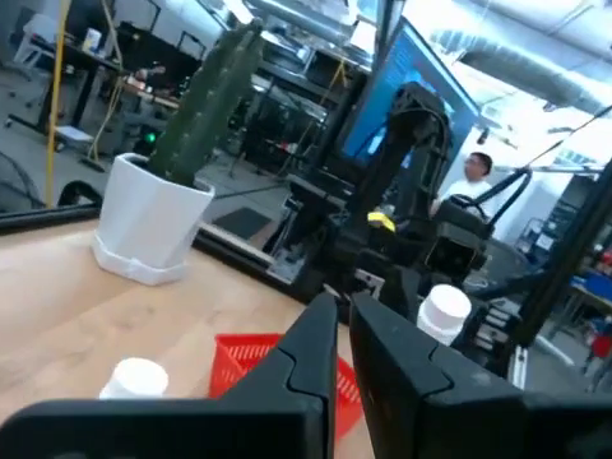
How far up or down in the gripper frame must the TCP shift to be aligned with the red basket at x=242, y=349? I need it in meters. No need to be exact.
down: 0.20

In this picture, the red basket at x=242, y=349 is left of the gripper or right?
left

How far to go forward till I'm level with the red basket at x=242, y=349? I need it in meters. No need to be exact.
0.26

